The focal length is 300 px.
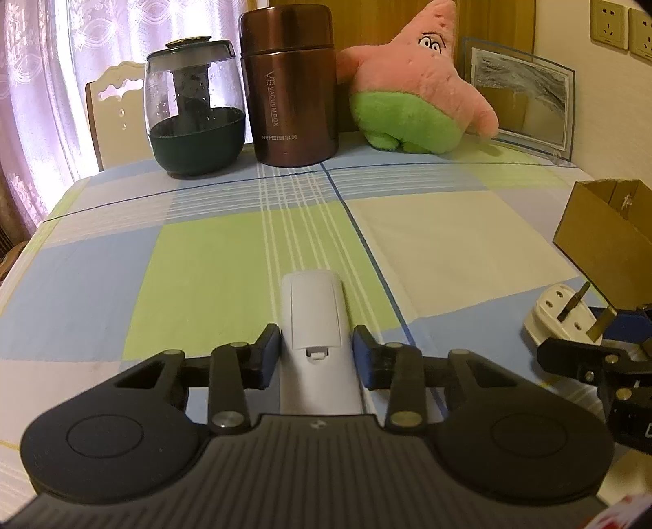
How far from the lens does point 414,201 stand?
28.1 cm

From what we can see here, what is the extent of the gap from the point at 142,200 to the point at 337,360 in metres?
0.294

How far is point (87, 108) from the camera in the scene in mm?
809

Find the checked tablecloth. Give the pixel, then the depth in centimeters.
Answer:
[228, 277], 21.0 centimeters

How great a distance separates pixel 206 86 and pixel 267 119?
8.8 centimetres

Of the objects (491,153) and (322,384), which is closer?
(322,384)

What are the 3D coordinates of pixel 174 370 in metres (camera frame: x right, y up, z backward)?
(-0.043, -0.034, -0.081)

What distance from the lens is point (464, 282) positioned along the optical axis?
0.198 meters

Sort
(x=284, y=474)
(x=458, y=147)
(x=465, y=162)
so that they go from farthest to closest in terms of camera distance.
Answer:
(x=458, y=147) > (x=465, y=162) > (x=284, y=474)

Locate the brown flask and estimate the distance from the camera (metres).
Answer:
(291, 86), 0.296 metres

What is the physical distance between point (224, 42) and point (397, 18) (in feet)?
0.853

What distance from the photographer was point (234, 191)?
0.309 meters

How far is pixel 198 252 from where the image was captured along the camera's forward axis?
0.757ft

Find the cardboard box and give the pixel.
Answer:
[603, 240]

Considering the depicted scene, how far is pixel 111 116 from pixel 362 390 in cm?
118.6

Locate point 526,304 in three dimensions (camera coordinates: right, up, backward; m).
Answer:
(0.148, -0.032, -0.176)

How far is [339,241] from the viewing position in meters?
0.239

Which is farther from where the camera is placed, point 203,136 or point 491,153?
point 491,153

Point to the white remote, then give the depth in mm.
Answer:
[316,326], 153 mm

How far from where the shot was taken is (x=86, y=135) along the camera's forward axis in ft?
3.104

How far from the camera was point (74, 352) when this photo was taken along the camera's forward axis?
152 millimetres
